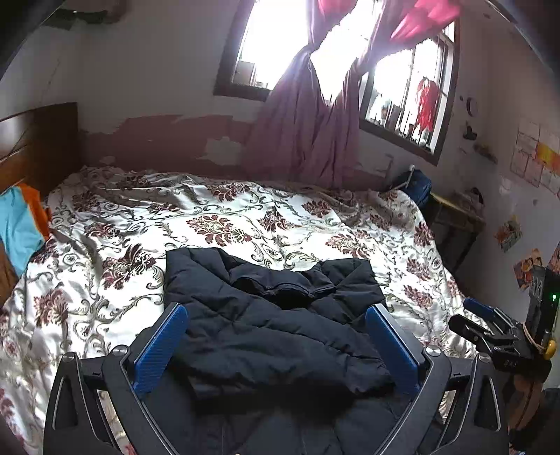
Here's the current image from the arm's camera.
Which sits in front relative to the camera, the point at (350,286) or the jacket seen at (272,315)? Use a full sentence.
For the point at (350,286) versus the jacket seen at (272,315), closer to the camera is the jacket seen at (272,315).
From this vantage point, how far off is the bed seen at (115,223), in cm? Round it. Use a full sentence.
The bed seen at (115,223) sits 63cm from the camera.
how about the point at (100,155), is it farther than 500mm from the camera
yes
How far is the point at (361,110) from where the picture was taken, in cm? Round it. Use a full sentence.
The point at (361,110) is at a depth of 112cm.
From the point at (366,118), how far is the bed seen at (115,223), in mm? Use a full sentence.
The distance from the point at (366,118) to the bed seen at (115,223) is 1524mm.
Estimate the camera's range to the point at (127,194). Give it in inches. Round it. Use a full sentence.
The range from the camera to the point at (127,194) is 30in.
